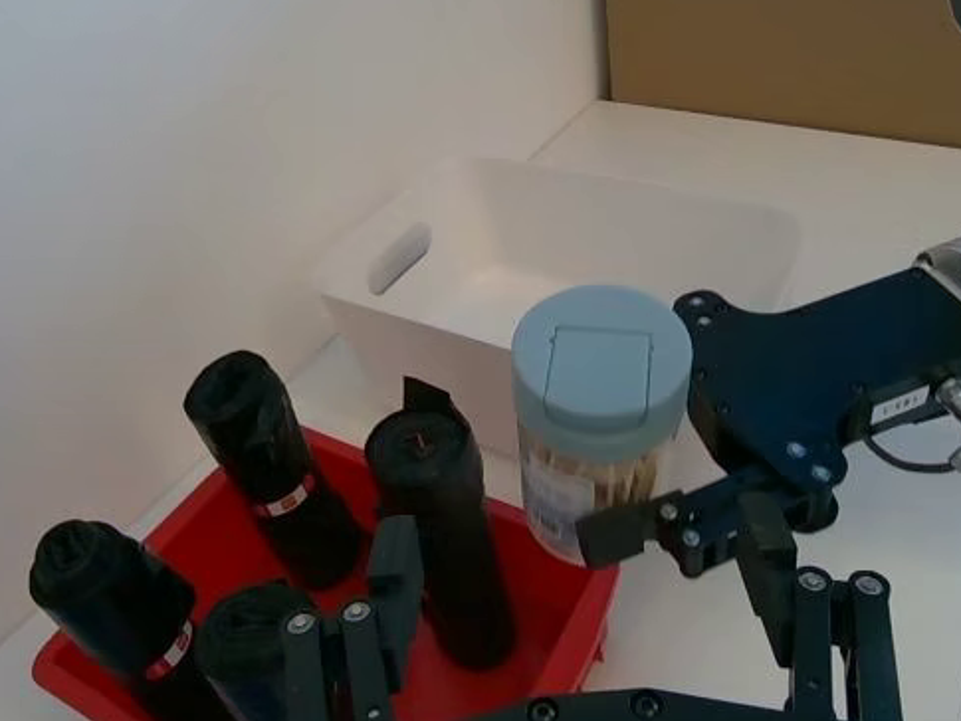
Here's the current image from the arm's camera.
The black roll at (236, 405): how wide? 38 mm.
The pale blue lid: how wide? 46 mm.
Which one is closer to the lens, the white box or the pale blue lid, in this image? The pale blue lid.
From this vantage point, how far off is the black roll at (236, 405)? 365 mm.
